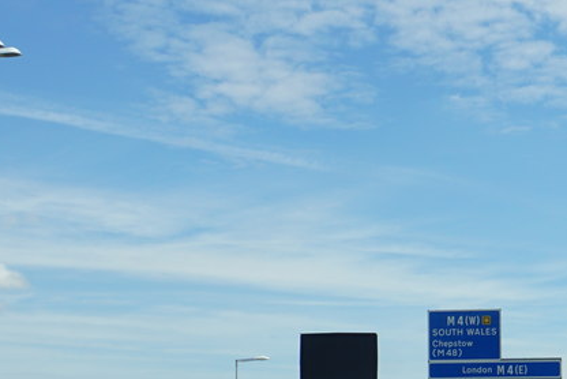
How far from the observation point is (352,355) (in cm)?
5869

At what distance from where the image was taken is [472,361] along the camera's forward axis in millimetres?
57699

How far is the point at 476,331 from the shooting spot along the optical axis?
57510 millimetres

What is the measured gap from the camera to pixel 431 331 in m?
57.9
